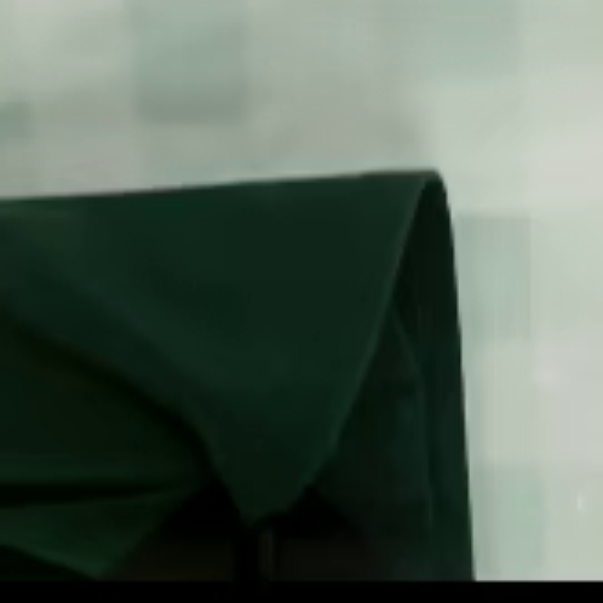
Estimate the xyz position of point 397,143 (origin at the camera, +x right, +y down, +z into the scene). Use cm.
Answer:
(2.9, -4.7, 25.3)

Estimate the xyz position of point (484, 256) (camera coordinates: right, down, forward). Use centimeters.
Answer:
(5.4, -1.3, 25.3)

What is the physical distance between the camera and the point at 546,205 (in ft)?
0.808

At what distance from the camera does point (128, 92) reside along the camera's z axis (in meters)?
0.269

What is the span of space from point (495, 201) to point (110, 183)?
12.4 cm

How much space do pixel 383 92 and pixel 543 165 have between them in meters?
0.051

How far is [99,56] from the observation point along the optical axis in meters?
0.270

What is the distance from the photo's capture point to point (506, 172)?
0.810 feet

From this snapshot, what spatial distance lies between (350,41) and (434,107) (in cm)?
3.2

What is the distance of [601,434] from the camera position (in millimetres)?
254

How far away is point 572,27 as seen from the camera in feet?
0.777

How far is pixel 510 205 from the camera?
0.248 meters

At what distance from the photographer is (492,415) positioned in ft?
0.854

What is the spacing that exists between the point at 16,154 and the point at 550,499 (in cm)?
20.8

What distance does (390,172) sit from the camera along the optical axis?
0.255 meters

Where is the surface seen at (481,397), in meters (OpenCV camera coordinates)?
(0.055, 0.030, 0.260)

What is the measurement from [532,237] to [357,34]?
0.259ft

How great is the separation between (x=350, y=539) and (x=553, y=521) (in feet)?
0.445
